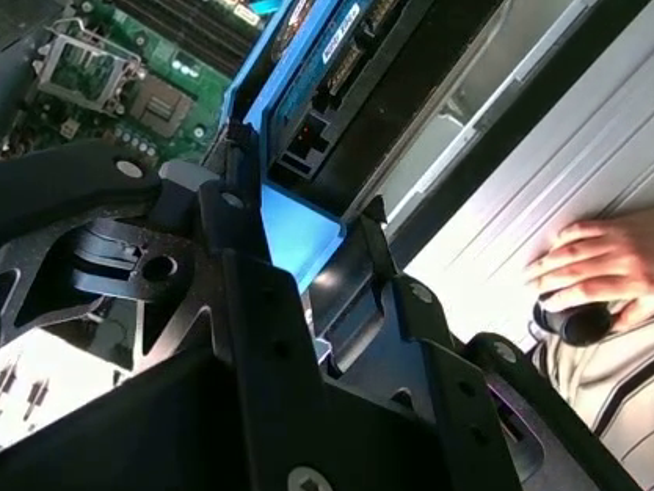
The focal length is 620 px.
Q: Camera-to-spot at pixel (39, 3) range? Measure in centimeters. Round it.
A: 41
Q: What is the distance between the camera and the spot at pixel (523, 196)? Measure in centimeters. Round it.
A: 55
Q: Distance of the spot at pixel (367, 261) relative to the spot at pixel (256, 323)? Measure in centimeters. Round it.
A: 6
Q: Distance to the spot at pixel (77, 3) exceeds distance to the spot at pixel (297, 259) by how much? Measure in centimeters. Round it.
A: 27
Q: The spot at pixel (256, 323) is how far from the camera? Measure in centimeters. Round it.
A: 8
